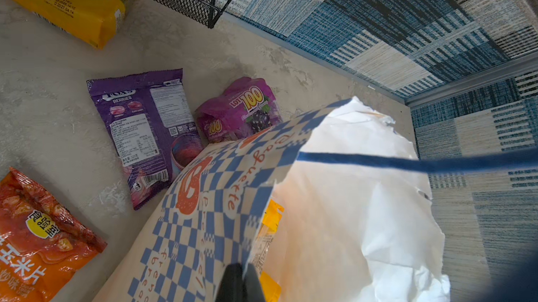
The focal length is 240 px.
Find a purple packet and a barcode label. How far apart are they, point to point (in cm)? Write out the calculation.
Purple packet: pixel (141, 105), depth ≈ 34.9 cm
Barcode label: pixel (158, 177), depth ≈ 33.6 cm
Difference in the image plane ≈ 9.9 cm
Depth difference = 34.9 - 33.6 = 1.3 cm
Total distance = sqrt(difference in the image plane^2 + depth difference^2) = sqrt(9.9^2 + 1.3^2) = 10.0 cm
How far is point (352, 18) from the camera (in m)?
0.55
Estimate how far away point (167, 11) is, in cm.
43.7
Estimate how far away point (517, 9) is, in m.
0.51
